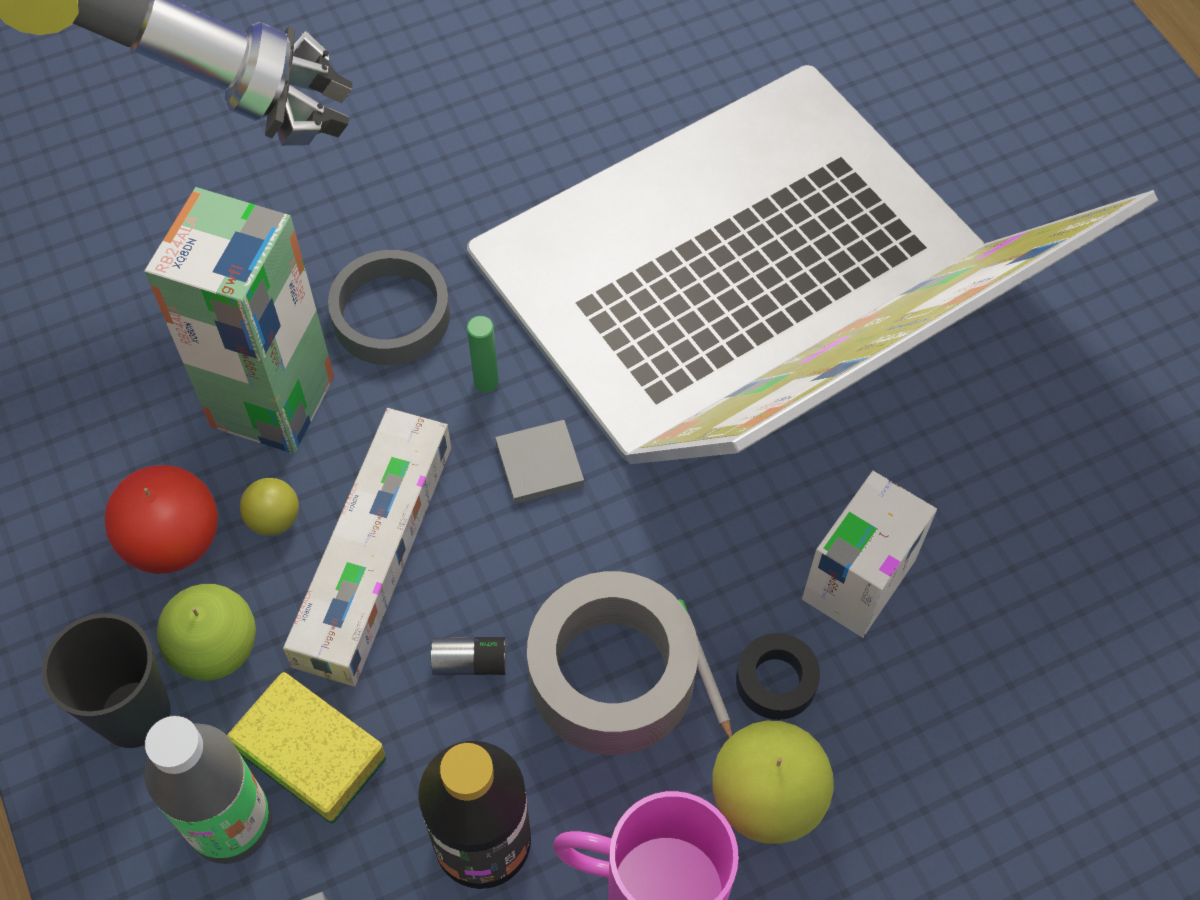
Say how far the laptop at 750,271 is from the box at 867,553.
295 millimetres.
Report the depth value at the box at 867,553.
1046 millimetres.
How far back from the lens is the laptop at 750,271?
1245 millimetres.
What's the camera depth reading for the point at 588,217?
1270 millimetres.
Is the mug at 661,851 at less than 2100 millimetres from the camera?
Yes.
